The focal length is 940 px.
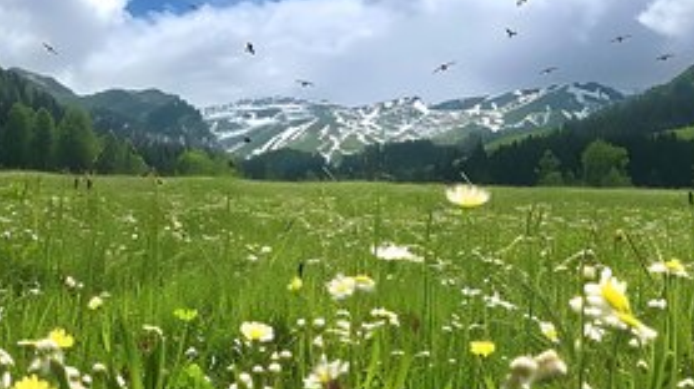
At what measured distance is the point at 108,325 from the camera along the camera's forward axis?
4184 mm

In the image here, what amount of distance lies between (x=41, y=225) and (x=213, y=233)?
3.32 meters

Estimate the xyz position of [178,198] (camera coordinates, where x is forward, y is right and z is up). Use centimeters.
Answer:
(2301, -418, -10)

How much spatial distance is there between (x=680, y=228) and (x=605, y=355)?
669 inches

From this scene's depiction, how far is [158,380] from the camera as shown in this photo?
2741 millimetres

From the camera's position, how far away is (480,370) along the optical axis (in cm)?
377

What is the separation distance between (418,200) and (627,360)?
26700mm

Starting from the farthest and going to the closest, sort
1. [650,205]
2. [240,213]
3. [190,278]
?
[650,205] → [240,213] → [190,278]

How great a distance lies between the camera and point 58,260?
7.62 meters

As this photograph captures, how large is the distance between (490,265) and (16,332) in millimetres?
4094

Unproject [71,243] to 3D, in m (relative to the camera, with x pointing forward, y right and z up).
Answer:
(8.74, -2.61, -0.46)

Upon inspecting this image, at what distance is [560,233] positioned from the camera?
14.2m

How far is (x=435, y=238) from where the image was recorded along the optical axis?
13.4 metres

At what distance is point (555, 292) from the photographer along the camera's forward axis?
15.0ft

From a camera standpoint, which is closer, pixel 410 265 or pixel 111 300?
pixel 111 300

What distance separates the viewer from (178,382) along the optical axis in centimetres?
393

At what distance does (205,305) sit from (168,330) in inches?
38.0

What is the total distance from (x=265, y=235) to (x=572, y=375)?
1009 centimetres

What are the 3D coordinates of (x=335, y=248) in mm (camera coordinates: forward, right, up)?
(10030, -132, -566)

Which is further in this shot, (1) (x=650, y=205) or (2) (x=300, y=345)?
(1) (x=650, y=205)

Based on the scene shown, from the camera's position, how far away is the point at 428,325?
4.53m

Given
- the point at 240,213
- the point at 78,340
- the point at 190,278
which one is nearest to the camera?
the point at 78,340

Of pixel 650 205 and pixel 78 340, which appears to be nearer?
pixel 78 340
